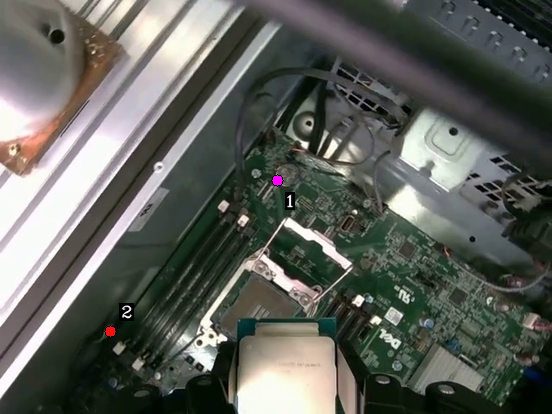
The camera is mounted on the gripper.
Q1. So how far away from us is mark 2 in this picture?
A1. Roughly 11.2 inches.

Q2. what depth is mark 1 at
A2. The depth is 11.8 inches.

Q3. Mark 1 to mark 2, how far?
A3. Just about 7.5 inches.

